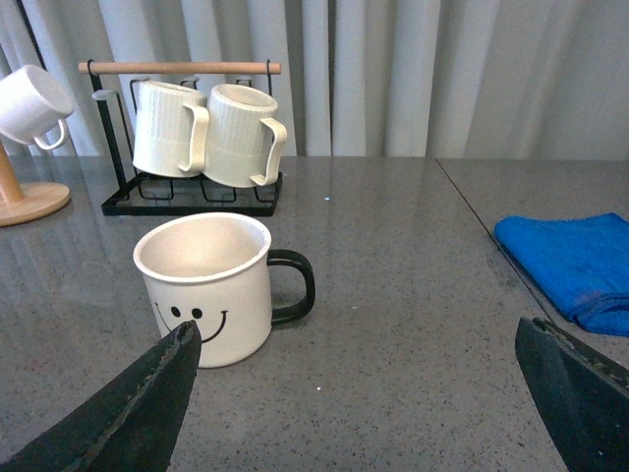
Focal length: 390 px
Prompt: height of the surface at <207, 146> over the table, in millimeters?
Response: 98mm.

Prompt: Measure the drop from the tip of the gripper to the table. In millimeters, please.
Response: 157mm.

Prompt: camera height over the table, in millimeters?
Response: 227mm.

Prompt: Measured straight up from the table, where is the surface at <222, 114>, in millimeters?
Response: 135mm.

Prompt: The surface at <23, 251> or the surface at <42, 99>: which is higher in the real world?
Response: The surface at <42, 99>.

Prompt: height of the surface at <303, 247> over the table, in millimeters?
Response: 0mm.

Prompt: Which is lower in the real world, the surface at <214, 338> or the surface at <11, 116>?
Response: The surface at <214, 338>.

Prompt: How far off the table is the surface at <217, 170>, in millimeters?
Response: 70mm.

